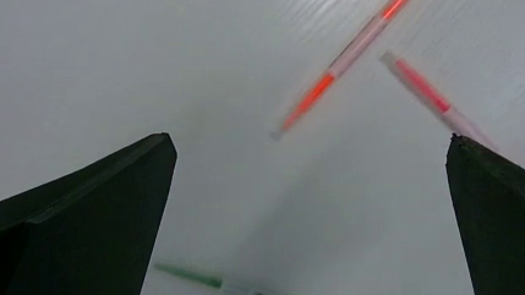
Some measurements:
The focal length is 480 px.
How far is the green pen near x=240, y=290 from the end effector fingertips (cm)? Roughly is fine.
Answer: 21 centimetres
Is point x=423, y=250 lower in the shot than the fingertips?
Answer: yes
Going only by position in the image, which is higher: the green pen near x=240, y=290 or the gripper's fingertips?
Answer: the gripper's fingertips
